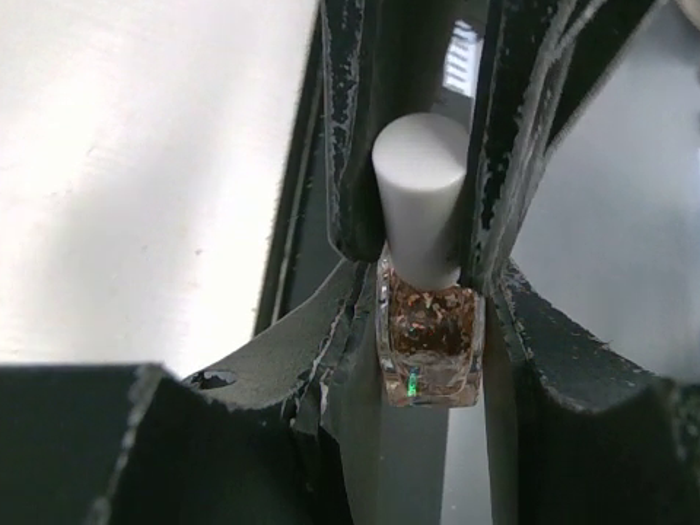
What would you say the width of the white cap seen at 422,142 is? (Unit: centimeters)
Around 1.2 centimeters

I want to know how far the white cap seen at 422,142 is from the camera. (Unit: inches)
Around 3.9 inches

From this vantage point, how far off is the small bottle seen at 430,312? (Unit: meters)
Around 0.118 meters

